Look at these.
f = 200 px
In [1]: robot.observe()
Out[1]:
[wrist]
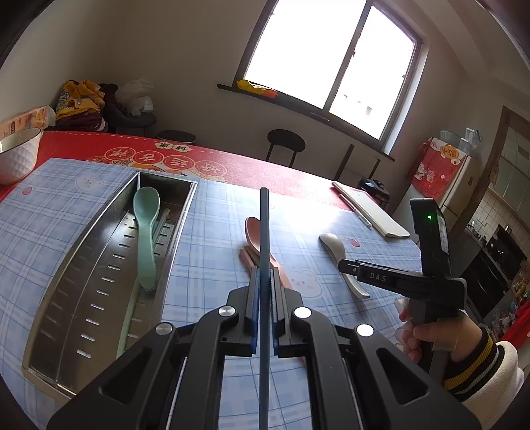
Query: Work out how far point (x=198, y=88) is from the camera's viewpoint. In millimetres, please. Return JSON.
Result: {"value_mm": 960}
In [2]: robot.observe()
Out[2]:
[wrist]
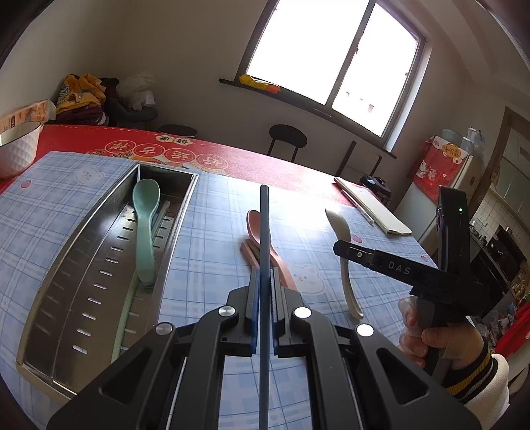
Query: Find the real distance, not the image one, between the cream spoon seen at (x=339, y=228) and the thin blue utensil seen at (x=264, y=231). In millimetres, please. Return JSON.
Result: {"value_mm": 122}
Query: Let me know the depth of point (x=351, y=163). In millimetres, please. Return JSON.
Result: {"value_mm": 1481}
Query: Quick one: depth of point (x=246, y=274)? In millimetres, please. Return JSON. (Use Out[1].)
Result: {"value_mm": 222}
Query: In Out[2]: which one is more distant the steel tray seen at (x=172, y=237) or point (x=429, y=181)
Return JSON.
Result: {"value": "point (x=429, y=181)"}
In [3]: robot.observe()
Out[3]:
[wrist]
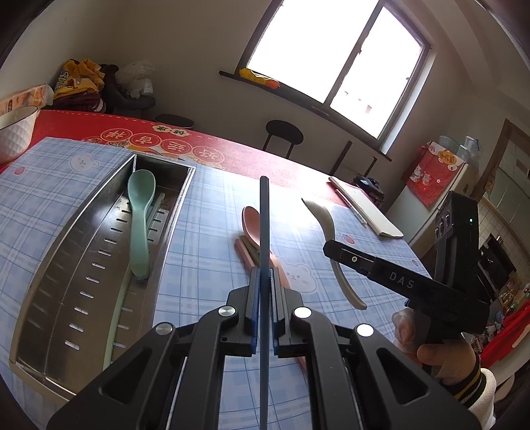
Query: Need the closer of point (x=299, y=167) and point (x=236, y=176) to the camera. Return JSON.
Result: {"value": "point (x=236, y=176)"}
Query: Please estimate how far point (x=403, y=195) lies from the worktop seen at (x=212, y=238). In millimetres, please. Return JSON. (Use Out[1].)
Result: {"value_mm": 2185}
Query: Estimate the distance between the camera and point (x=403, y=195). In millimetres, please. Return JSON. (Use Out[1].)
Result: {"value_mm": 1778}
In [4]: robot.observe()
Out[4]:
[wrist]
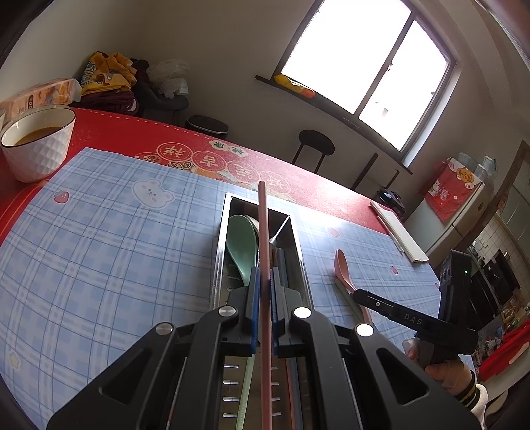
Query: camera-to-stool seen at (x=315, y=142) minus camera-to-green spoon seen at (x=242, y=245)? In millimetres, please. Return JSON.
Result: {"value_mm": 944}
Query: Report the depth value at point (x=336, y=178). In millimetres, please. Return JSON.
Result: {"value_mm": 1467}
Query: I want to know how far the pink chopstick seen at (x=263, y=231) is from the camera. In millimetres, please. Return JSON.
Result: {"value_mm": 127}
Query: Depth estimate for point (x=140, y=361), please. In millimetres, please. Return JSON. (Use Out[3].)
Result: {"value_mm": 49}
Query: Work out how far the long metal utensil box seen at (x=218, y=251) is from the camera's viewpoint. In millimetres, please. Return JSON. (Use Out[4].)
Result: {"value_mm": 178}
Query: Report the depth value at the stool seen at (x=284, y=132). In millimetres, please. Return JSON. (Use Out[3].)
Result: {"value_mm": 1172}
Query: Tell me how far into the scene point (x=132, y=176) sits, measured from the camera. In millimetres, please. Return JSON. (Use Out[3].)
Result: {"value_mm": 213}
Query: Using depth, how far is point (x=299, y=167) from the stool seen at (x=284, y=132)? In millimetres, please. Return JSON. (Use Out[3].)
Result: {"value_mm": 684}
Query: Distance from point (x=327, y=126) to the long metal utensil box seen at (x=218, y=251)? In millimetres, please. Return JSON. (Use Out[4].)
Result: {"value_mm": 1276}
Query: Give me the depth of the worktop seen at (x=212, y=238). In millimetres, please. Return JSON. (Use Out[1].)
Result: {"value_mm": 251}
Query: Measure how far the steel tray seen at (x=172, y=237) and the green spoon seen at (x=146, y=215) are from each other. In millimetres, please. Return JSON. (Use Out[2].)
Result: {"value_mm": 62}
